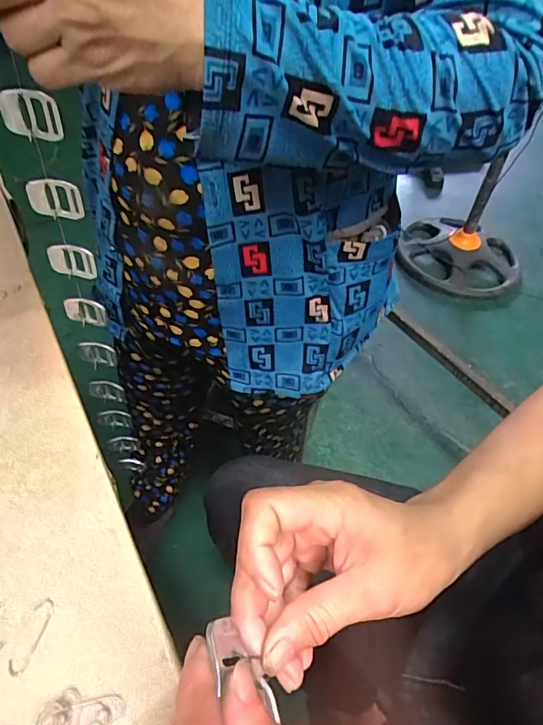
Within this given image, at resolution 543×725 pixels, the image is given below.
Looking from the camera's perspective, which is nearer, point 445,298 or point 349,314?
point 349,314

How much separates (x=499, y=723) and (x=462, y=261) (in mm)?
1956

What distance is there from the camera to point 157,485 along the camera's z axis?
1014mm

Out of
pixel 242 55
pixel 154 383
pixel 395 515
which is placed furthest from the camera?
pixel 154 383

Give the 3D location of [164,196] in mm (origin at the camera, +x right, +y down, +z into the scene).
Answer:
(-91, -141, 405)

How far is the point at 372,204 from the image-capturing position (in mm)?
483

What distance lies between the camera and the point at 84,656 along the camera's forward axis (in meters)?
0.28

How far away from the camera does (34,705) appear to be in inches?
10.46

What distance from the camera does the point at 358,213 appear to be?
1.586ft

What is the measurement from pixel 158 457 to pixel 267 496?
0.79 m

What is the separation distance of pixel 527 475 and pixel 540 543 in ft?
0.12

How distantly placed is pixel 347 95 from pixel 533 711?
346mm

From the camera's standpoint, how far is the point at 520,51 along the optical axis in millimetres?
289

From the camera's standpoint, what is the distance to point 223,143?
0.28m

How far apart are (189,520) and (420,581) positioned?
101.9cm

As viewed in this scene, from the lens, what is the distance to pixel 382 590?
208mm

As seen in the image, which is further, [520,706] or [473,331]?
[473,331]

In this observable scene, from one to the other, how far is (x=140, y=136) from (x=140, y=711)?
1.316 feet

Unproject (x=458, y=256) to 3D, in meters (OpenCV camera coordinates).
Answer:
(0.785, -0.446, 2.005)

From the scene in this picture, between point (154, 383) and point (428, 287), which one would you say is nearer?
point (154, 383)

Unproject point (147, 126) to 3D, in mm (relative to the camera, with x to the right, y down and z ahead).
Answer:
(-100, -191, 385)

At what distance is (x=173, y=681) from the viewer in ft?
0.91

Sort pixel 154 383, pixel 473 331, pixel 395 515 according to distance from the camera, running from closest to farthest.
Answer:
pixel 395 515, pixel 154 383, pixel 473 331
